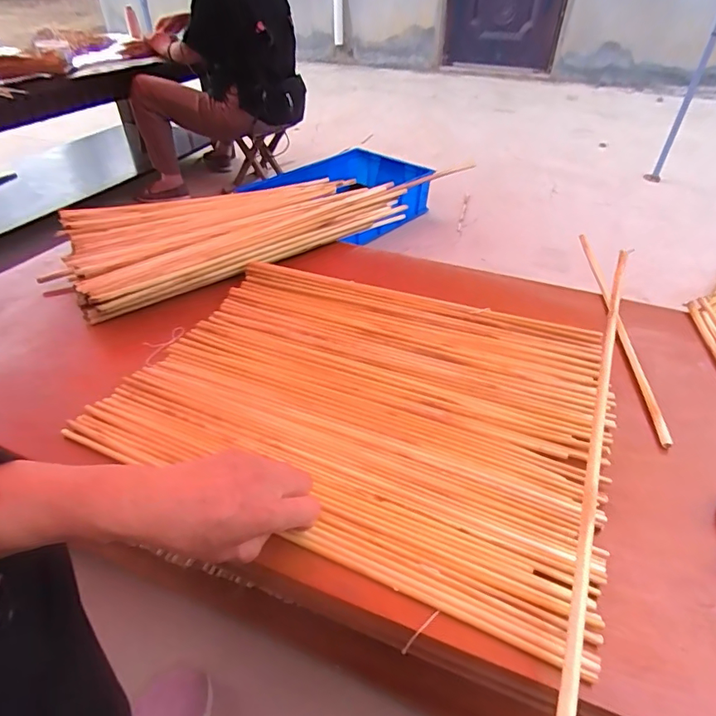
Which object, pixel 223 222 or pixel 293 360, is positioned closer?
pixel 293 360

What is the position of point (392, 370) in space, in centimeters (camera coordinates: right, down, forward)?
(4.3, 1.5, 58.7)

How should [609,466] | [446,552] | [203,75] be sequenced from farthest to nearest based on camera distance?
[203,75]
[609,466]
[446,552]

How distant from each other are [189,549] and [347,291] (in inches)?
17.82

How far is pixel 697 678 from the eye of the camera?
32.6cm

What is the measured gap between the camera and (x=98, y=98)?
1.585 metres

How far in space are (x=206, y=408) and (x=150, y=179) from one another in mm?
1729

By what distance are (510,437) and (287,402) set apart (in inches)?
9.84

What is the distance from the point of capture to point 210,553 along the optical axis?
1.117ft

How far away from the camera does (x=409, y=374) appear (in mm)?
578

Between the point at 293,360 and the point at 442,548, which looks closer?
the point at 442,548

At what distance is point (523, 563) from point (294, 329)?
0.412 metres

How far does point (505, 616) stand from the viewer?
354 mm

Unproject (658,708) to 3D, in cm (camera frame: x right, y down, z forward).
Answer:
(20.0, 23.4, 31.0)

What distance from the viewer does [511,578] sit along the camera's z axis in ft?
1.231

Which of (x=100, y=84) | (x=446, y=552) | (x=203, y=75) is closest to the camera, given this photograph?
(x=446, y=552)

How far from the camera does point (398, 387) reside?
1.836 feet

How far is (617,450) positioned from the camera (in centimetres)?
48.7

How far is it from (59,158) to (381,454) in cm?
232.0

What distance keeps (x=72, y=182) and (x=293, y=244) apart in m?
1.698

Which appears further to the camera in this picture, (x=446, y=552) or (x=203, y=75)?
(x=203, y=75)

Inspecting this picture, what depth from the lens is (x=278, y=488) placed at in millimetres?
366

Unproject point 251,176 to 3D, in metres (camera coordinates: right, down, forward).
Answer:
(-0.495, -0.842, 2.161)
